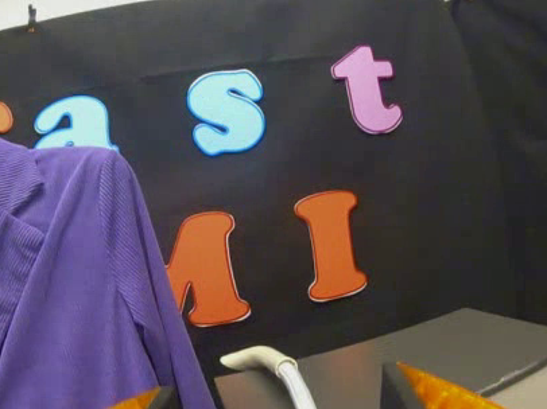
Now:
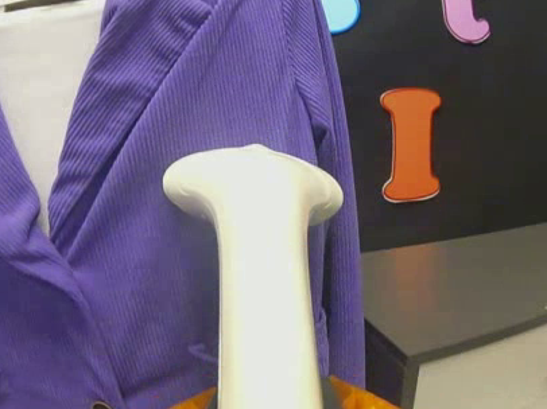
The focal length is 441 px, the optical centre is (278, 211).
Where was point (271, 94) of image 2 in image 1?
[99, 301]
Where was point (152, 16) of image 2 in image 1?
[5, 246]
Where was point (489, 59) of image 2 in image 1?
[403, 145]
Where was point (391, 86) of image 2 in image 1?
[304, 194]
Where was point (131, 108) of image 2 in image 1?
[3, 319]
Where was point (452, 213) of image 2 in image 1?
[385, 300]
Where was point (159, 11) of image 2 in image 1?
[9, 241]
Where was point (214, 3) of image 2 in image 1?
[46, 230]
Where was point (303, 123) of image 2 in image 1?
[126, 320]
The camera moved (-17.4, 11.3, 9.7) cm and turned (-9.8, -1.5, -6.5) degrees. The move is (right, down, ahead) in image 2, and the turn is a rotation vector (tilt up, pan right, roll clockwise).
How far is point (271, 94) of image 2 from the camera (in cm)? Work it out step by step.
Same point in image 1: (99, 301)
Lens distortion: too large to triangulate
Depth: about 32.9 cm
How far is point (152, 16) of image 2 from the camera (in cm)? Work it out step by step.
Same point in image 1: (5, 246)
Lens distortion: too large to triangulate
Depth: about 30.0 cm
